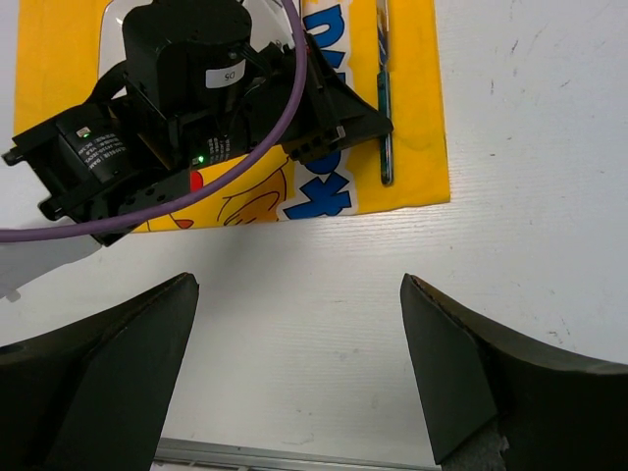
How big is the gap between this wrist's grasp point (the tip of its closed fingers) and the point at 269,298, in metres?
0.273

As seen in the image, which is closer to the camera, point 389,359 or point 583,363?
point 583,363

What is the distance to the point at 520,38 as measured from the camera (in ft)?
1.225

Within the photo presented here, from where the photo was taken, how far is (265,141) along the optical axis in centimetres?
26.2

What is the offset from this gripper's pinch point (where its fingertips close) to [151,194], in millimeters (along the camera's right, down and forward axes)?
(-101, -47, 102)

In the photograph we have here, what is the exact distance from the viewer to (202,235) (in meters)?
0.440

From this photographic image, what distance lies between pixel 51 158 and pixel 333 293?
0.874ft

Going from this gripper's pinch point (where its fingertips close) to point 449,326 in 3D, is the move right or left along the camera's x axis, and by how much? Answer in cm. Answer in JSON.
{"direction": "right", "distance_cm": 4.1}

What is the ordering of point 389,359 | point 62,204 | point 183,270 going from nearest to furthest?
1. point 62,204
2. point 389,359
3. point 183,270

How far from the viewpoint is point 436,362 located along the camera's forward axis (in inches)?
4.32

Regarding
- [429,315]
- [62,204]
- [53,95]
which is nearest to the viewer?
[429,315]

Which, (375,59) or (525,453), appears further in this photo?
(375,59)

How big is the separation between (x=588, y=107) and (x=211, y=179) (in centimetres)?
38.8

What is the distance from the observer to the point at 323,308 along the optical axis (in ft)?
1.312

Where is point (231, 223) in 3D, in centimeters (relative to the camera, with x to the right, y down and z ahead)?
(-9.3, -2.0, 43.0)

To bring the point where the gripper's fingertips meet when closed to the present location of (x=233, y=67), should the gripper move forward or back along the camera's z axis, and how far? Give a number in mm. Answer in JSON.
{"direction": "forward", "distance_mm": 81}

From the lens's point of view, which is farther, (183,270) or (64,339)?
(183,270)

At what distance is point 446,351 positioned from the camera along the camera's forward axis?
0.101m

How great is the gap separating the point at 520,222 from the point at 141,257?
0.415 metres

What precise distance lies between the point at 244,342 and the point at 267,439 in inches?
4.06

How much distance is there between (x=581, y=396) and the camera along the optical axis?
51 mm

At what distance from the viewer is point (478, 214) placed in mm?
370

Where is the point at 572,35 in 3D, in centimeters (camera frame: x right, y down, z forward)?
(24.6, -19.6, 36.2)

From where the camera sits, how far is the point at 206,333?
0.431 metres

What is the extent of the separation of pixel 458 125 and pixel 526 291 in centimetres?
17.3

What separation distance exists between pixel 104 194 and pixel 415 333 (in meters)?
0.196

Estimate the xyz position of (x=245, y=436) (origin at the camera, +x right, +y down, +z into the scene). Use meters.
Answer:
(-0.074, 0.210, 0.411)
